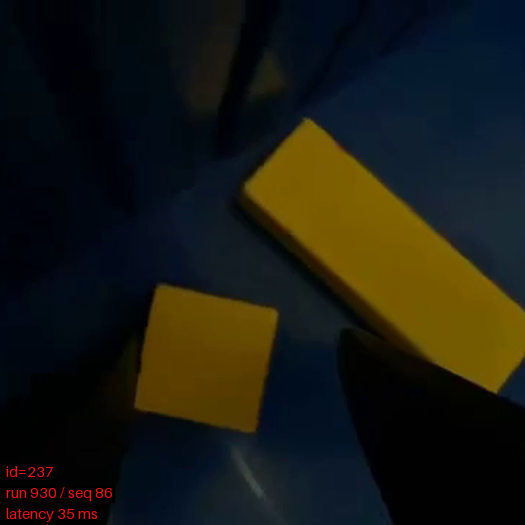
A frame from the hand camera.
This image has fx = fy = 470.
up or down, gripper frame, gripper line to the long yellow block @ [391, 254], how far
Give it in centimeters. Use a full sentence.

Relative to where the jaws point in the wrist view, the long yellow block @ [391, 254] is 1.6 centimetres up.

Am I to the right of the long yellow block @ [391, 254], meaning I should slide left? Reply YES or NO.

NO

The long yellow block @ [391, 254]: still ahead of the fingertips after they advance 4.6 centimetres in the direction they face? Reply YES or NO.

NO

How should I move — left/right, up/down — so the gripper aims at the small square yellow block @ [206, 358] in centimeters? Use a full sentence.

The lateral and vertical move bringing the gripper in line with the small square yellow block @ [206, 358] is 0.8 centimetres left and 0.1 centimetres down.

